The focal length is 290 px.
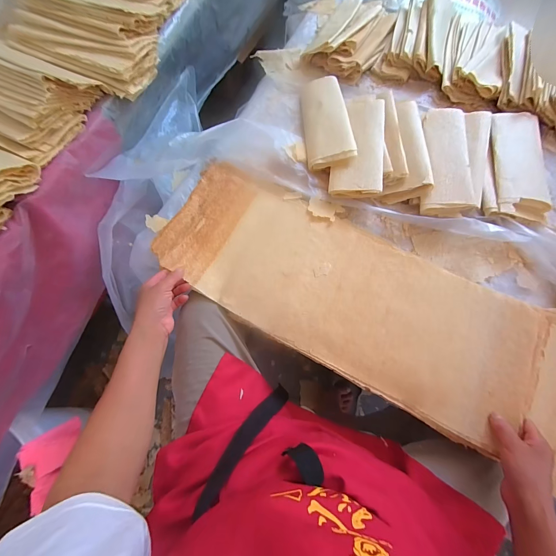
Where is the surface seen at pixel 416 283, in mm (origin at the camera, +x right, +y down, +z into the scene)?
(267, 11, 568)

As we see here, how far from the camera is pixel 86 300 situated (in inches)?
25.35

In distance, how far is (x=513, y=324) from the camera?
534 mm

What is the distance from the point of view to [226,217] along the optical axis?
61.4cm

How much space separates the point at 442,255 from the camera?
1.979 feet

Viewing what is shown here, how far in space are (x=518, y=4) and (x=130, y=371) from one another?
6.108 feet

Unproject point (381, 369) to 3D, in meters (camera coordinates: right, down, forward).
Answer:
(0.183, 0.162, 0.518)

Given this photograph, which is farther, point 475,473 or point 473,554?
point 475,473

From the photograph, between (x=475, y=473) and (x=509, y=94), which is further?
(x=509, y=94)

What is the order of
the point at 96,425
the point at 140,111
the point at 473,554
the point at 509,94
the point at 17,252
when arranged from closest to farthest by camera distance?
1. the point at 96,425
2. the point at 473,554
3. the point at 17,252
4. the point at 140,111
5. the point at 509,94

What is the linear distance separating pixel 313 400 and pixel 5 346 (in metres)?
0.790

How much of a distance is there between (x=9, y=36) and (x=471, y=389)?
111.1 cm

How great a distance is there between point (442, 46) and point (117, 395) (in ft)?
3.554

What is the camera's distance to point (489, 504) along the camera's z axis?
1.521 feet

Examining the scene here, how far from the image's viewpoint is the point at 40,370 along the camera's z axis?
1.937 feet

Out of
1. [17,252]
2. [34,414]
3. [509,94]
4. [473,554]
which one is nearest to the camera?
[473,554]

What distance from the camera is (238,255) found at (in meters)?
0.572

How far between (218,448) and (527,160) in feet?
2.784

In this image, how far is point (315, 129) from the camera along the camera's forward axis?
66.6 centimetres

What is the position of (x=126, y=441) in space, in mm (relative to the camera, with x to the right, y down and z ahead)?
(-188, 203, 352)

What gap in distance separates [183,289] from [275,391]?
29.0 centimetres

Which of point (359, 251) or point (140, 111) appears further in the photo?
point (140, 111)

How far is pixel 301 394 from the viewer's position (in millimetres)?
950
